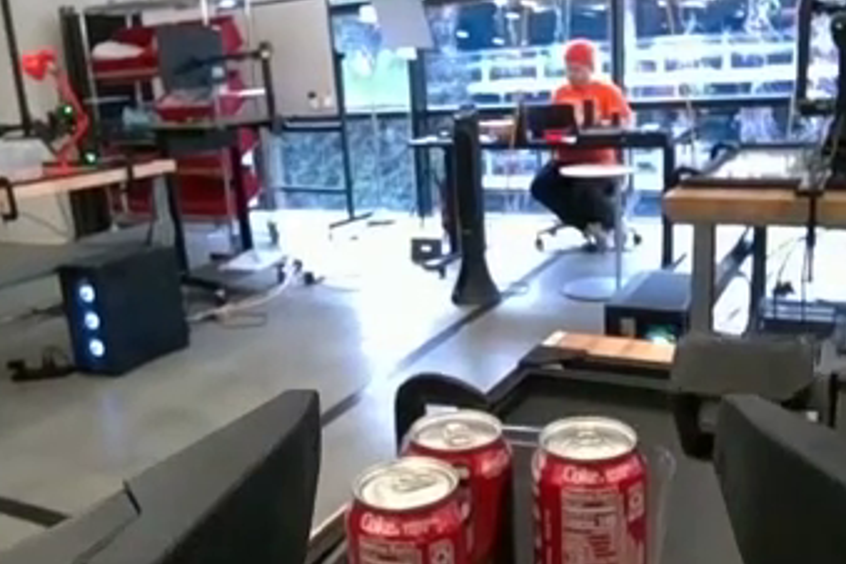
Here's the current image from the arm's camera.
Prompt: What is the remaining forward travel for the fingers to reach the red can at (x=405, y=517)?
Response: 23.0cm.

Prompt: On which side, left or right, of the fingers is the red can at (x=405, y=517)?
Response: Left.

